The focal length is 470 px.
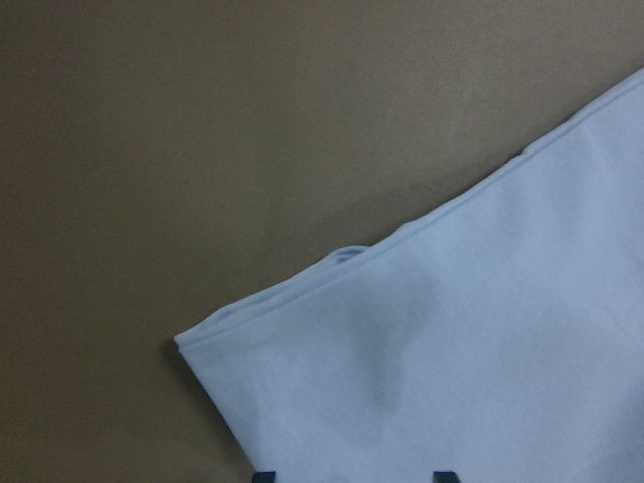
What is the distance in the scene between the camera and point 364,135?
7.46 inches

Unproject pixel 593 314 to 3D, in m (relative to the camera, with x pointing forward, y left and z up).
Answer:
(0.217, -0.126, -0.033)

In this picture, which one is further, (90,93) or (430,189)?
(430,189)

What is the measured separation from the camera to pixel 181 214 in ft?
0.553

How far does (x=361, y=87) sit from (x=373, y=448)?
0.471 ft

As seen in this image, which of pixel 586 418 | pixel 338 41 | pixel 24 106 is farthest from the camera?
pixel 586 418

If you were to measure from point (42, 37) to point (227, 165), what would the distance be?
74mm

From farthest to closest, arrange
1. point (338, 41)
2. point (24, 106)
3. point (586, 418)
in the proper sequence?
1. point (586, 418)
2. point (338, 41)
3. point (24, 106)

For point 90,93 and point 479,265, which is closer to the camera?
point 90,93

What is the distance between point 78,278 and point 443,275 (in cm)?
13.6

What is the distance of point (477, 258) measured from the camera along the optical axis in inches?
7.84

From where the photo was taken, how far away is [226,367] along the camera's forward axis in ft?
0.556

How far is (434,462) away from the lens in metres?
0.189

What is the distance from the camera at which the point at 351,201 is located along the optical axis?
0.187 m

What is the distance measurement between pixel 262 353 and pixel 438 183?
10.0 cm

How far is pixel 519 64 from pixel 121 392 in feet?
0.700

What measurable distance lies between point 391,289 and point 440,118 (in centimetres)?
7.6

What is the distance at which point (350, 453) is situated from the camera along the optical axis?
0.180 metres

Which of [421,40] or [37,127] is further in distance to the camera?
[421,40]

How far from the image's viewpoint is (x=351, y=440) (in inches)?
7.12

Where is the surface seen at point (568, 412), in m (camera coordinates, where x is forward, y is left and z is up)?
(0.210, -0.110, -0.075)

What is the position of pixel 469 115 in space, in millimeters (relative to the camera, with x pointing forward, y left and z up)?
(204, -64, 56)

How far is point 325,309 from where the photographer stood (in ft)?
0.589
